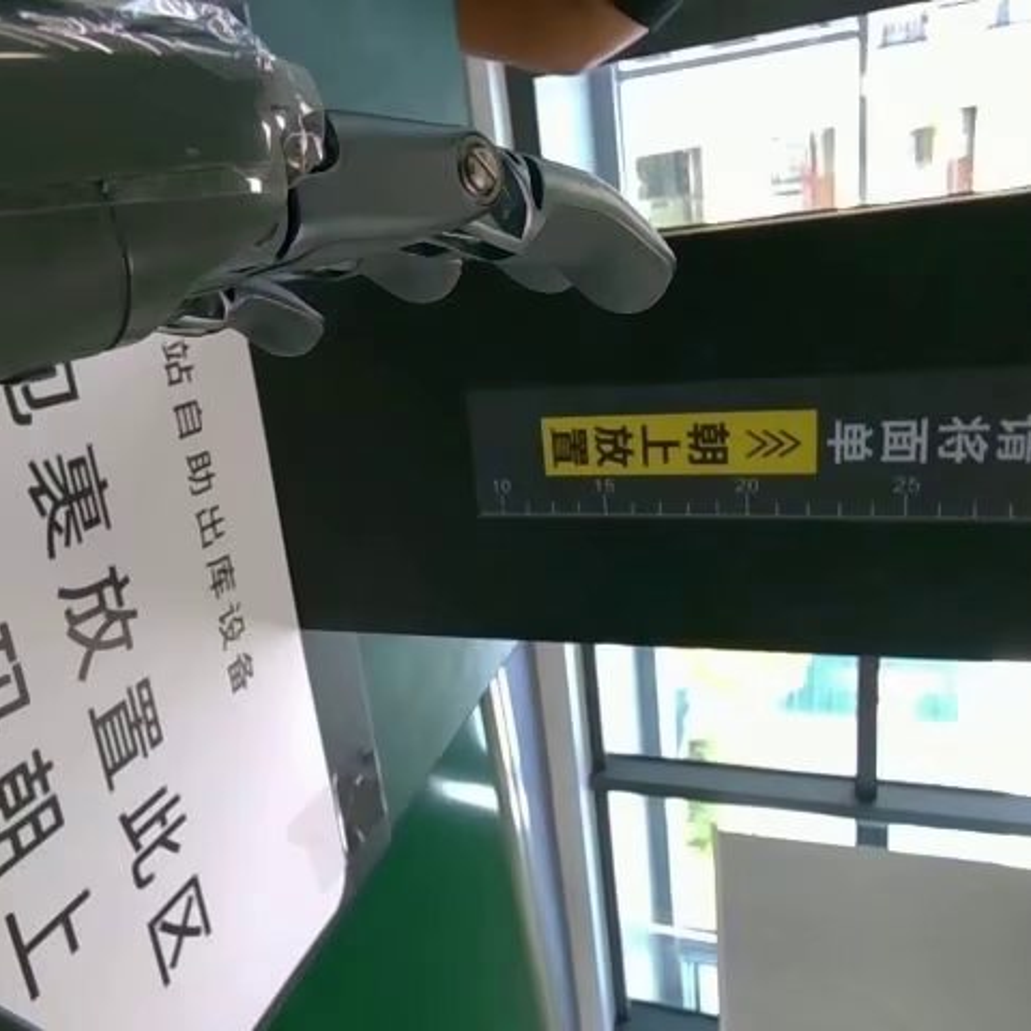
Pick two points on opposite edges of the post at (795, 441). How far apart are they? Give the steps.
Actual size ≈ 14.8 cm
Endpoints: (795, 220), (795, 649)
Apparent size = 649 − 220 = 429 px
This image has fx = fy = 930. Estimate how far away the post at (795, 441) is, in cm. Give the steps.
Distance from the camera = focal length × actual size ÷ apparent size = 930 × 14.8 ÷ 429 = 32.1 cm
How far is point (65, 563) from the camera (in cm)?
29.4
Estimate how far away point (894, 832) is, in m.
2.823
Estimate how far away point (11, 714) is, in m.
0.273
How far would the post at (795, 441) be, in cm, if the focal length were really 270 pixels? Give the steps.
Distance from the camera = focal length × actual size ÷ apparent size = 270 × 14.8 ÷ 429 = 9.3 cm
